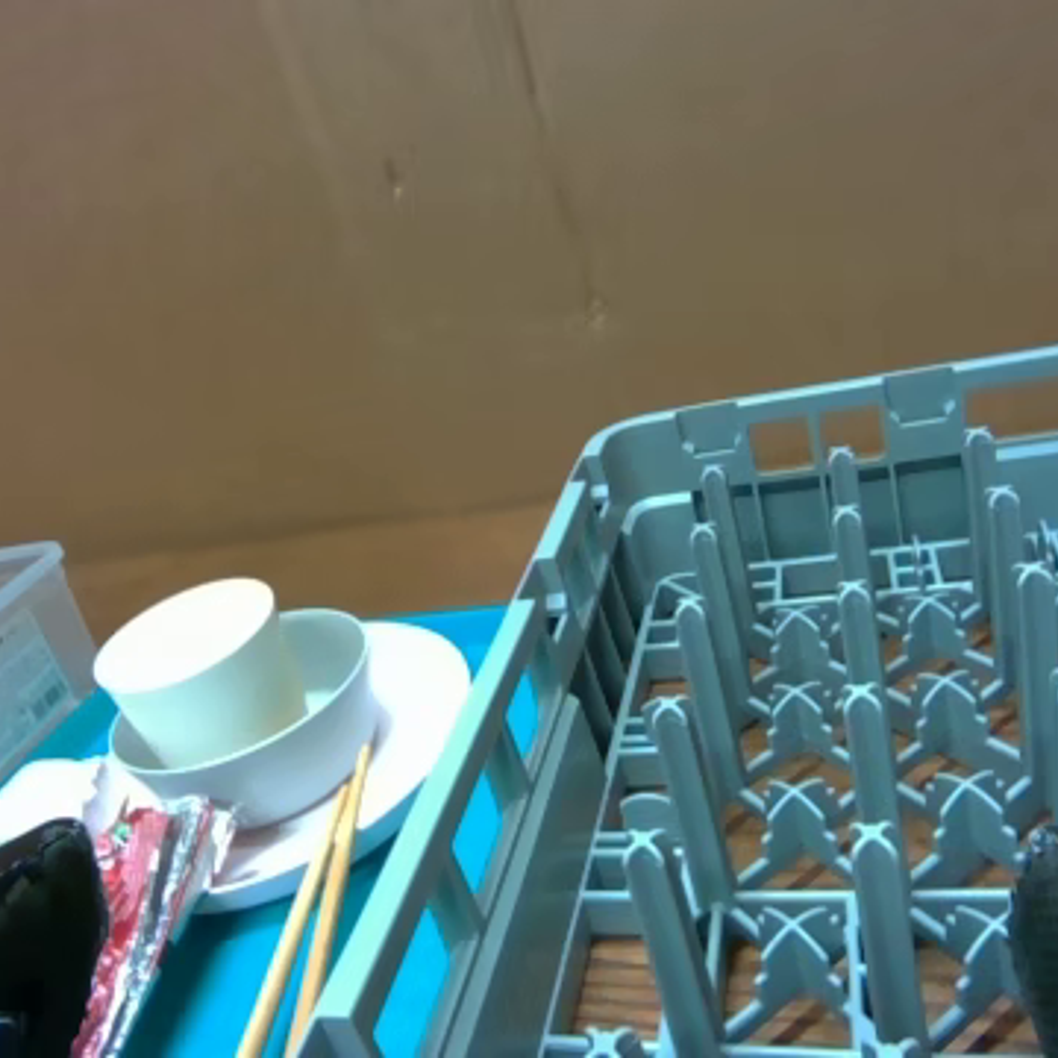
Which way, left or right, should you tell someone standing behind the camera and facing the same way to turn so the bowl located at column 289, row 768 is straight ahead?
Left.
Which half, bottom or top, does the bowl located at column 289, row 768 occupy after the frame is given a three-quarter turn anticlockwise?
Top.
